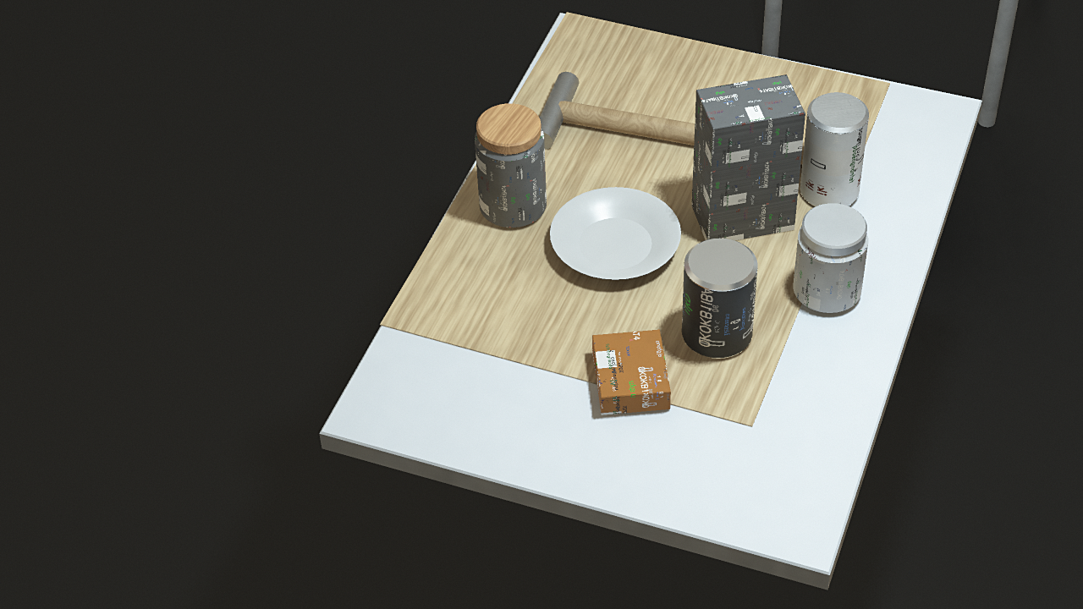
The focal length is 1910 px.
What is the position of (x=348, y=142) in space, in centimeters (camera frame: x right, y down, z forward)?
(-32.2, -27.0, 317.9)

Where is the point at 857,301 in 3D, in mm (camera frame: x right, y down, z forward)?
(335, -3, 2019)

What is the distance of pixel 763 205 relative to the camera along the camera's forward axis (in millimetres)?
2064

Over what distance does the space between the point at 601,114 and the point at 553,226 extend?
188mm

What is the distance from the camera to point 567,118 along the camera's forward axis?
221.9cm

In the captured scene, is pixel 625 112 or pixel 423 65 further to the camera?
pixel 423 65

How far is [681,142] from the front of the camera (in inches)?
86.42

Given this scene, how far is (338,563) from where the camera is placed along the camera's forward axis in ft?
8.513

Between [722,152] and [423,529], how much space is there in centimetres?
86.6

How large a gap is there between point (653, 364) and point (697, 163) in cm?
25.5

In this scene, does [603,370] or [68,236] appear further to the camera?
[68,236]

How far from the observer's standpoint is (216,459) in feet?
8.940

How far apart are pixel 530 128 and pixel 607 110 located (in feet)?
0.638

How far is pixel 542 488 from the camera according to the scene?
187.1 centimetres

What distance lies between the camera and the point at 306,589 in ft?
8.425

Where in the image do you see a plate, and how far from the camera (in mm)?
(615, 233), 2103 mm

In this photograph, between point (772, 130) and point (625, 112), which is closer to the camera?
point (772, 130)

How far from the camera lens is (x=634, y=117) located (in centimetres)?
220.0
